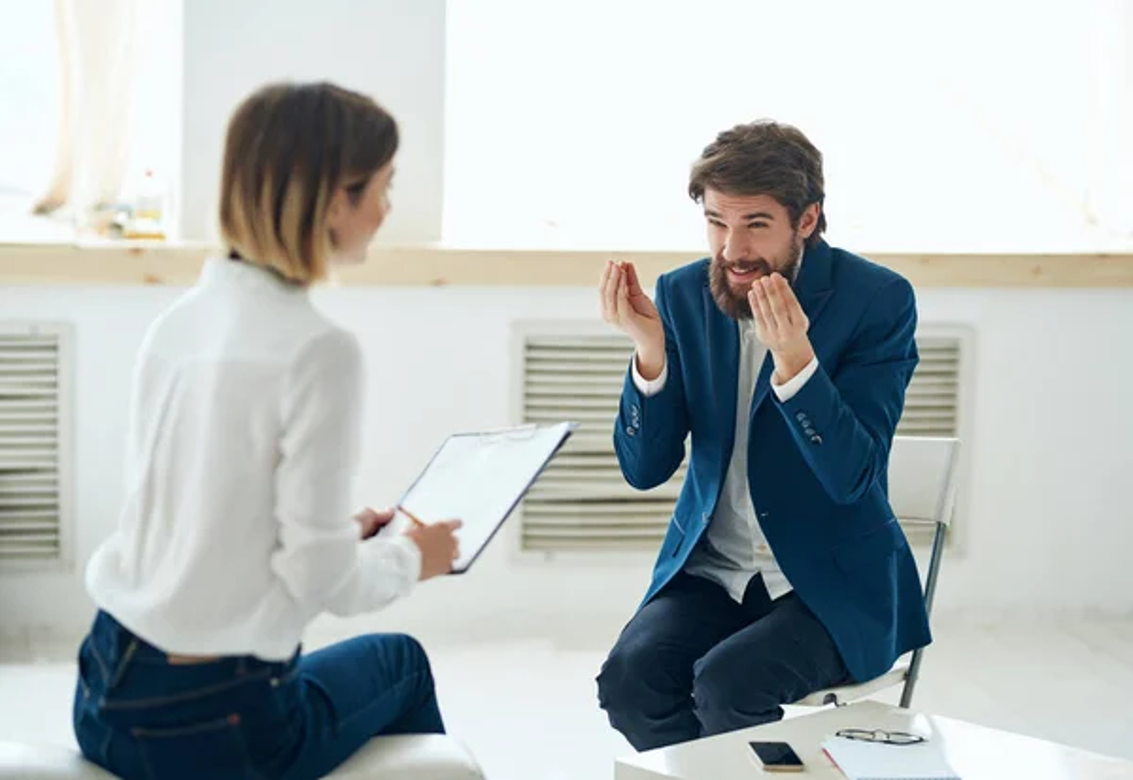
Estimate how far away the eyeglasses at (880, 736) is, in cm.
358.5
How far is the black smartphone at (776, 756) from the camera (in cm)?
342.0
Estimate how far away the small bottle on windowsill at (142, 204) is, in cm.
665.0
